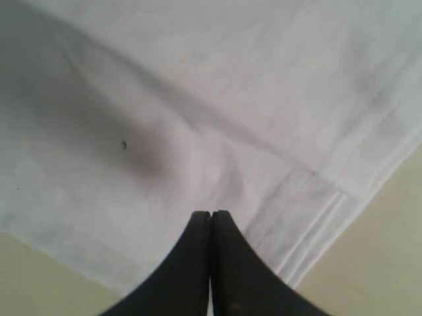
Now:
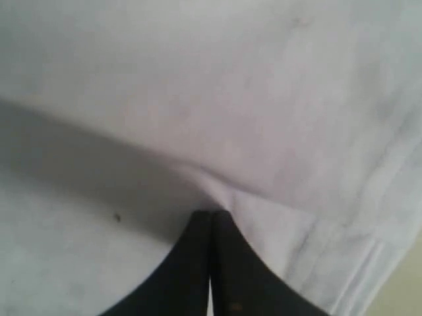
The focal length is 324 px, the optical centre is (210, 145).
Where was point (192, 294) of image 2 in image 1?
on the gripper
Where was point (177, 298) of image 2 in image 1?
on the gripper
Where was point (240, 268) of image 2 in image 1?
on the gripper
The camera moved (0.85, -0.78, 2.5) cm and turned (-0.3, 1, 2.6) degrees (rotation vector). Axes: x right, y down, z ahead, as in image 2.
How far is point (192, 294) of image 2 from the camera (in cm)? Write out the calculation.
In image 1: it moves with the camera, so can't triangulate
Depth by eye ≈ 6.8 cm
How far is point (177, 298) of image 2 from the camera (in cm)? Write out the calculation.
In image 1: it moves with the camera, so can't triangulate
Depth by eye ≈ 6.6 cm
